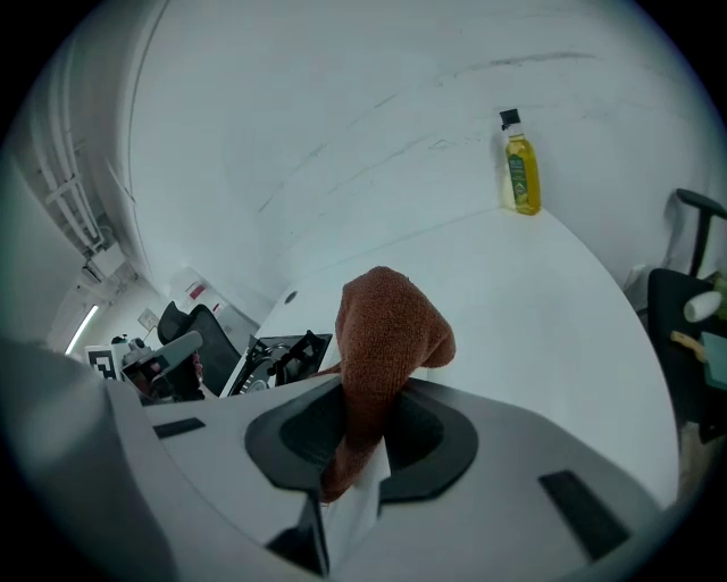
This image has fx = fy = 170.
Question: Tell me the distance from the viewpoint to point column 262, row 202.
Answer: 48.4 cm

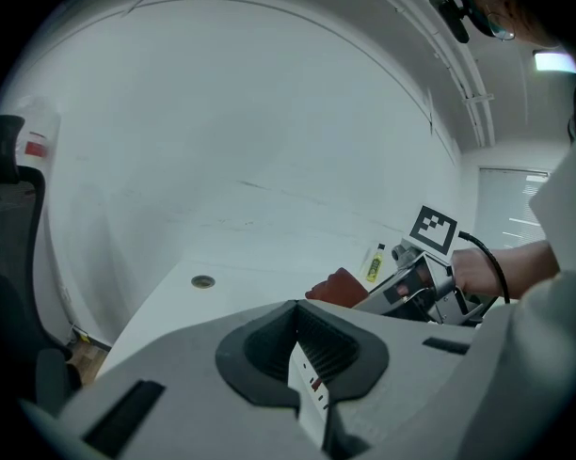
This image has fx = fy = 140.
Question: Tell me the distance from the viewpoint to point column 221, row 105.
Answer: 37.7 cm

